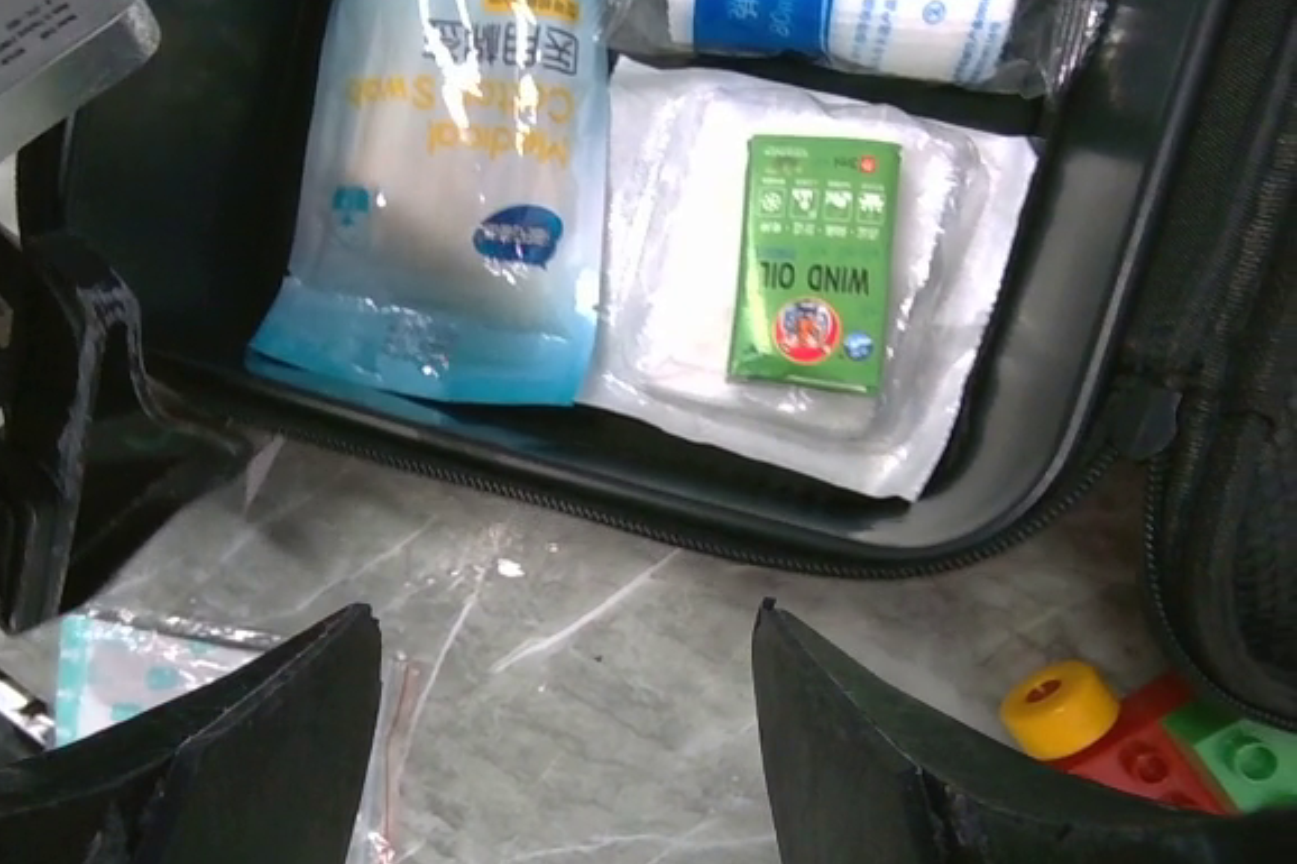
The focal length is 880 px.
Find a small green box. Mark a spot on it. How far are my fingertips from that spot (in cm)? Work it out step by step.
Where the fingertips would meet: pixel (564, 628), depth ≈ 14.9 cm
Small green box: pixel (811, 326), depth ≈ 20.5 cm
Forward = object depth - fingertip depth = 20.5 - 14.9 = 5.6 cm
Right of the fingertips ≈ 5.5 cm
Down from the fingertips ≈ -6.3 cm
Distance = √(forward² + right² + down²) = √(5.6² + 5.5² + (-6.3)²) = 10.1 cm
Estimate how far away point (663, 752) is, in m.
0.267
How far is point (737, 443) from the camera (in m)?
0.232
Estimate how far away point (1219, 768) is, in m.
0.196
